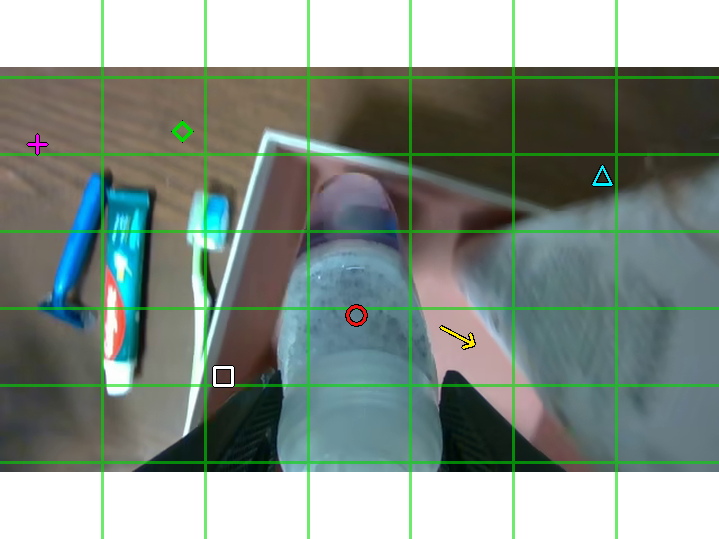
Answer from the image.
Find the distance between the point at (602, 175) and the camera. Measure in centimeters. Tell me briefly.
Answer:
The depth is 22.0 cm.
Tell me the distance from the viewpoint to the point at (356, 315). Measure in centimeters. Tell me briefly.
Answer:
That's 8.3 cm.
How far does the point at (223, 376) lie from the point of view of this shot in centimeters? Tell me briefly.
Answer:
Approximately 18.3 cm.
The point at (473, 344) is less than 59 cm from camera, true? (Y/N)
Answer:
Y
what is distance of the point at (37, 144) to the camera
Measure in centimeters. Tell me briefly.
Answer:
It's about 27.1 cm away.
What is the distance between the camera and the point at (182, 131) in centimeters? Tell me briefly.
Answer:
The depth is 25.4 cm.
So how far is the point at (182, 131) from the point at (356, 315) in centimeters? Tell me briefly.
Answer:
Roughly 23.5 cm in a straight line.
